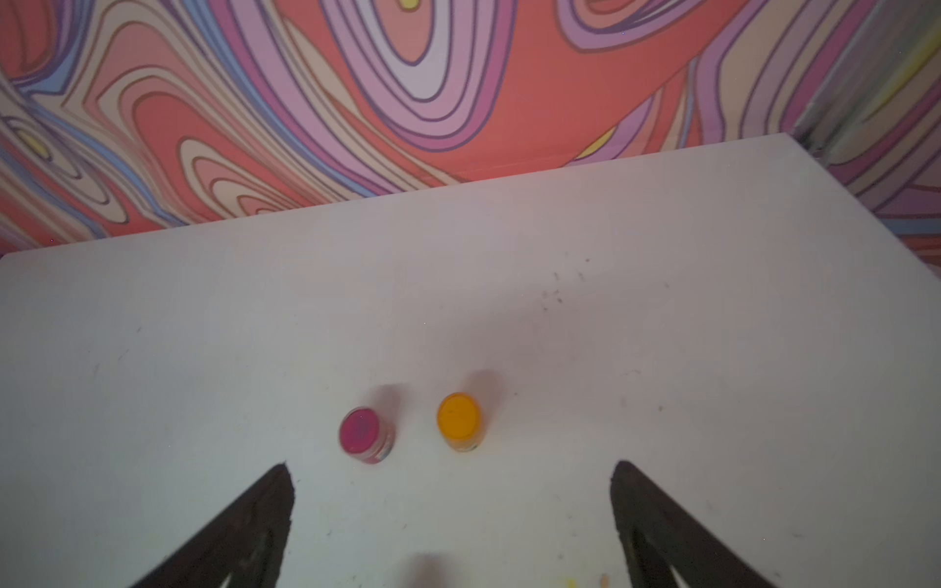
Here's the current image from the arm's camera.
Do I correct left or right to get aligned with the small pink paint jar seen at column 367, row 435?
Left

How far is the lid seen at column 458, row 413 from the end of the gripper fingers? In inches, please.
Approximately 5.6 inches

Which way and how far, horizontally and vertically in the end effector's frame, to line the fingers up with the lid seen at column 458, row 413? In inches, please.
Right by 0.1 inches, down by 3.5 inches

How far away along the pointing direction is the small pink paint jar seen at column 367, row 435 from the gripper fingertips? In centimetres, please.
Approximately 10.7 centimetres

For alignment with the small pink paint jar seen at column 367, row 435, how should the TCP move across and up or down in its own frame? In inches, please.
Left by 2.5 inches, down by 4.1 inches

